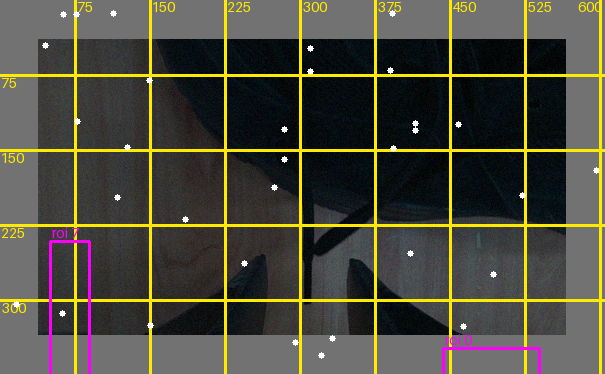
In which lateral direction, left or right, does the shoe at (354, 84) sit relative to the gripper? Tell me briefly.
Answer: Confirmed: right.
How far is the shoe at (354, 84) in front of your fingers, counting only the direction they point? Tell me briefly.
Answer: Approximately 3.0 cm.
